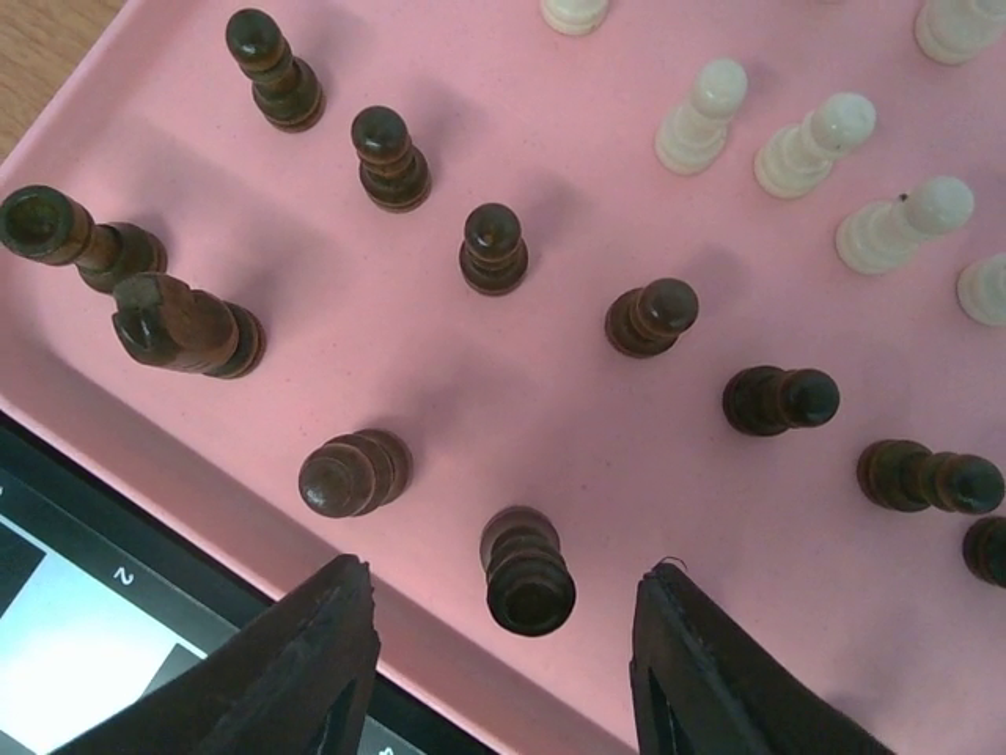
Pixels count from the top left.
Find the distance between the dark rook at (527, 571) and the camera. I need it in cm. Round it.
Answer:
As far as I can tell, the dark rook at (527, 571) is 9cm from the camera.
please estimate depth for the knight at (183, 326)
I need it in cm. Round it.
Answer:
The scene depth at the knight at (183, 326) is 11cm.
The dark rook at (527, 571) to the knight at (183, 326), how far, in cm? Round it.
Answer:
Straight-line distance, the dark rook at (527, 571) to the knight at (183, 326): 7cm.
